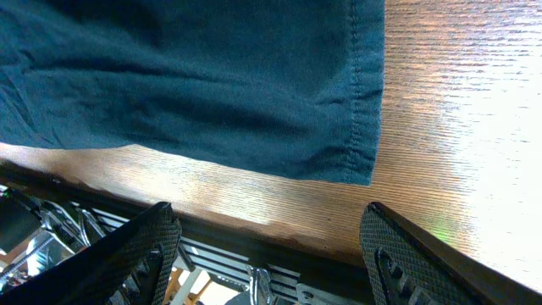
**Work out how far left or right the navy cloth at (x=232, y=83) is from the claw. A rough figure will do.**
Left 20 mm

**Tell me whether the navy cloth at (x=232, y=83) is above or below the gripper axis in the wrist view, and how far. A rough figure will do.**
Up 43 mm

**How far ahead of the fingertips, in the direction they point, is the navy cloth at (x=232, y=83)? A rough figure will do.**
78 mm

